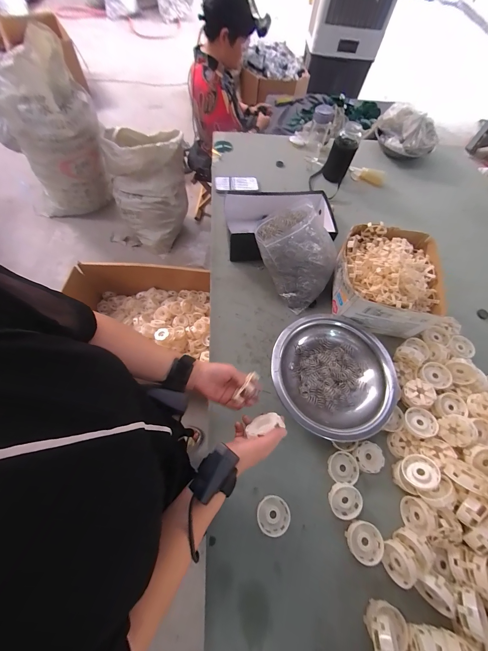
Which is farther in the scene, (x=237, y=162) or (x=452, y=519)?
(x=237, y=162)

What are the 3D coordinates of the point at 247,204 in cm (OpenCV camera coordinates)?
(1.3, -40.8, 83.7)

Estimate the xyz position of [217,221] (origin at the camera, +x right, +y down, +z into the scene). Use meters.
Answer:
(-0.098, -0.378, 0.904)

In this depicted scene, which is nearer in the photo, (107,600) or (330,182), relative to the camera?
(107,600)

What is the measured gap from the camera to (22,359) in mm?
201

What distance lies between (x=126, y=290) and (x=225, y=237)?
0.695 m

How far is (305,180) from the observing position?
1048 millimetres

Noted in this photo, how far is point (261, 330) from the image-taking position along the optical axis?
723mm

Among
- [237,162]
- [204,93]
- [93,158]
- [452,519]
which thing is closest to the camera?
[452,519]

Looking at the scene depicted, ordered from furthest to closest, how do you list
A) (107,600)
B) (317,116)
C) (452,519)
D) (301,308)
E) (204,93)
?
(204,93), (317,116), (301,308), (452,519), (107,600)

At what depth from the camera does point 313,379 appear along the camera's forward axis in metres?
0.651

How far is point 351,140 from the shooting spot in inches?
35.47

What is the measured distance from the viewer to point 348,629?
1.508 ft

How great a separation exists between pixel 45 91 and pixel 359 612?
2.058 meters

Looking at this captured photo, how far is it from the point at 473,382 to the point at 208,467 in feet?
2.305

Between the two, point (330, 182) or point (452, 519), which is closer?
point (452, 519)

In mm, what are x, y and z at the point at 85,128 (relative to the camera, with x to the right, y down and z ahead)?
(-811, -1004, 1272)

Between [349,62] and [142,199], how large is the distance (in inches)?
80.25

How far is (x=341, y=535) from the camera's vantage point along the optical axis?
0.526 metres

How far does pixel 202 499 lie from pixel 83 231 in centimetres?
196.7

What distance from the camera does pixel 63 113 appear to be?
1187 mm

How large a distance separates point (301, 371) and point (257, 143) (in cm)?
103.8

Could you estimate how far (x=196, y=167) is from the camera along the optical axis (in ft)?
4.848
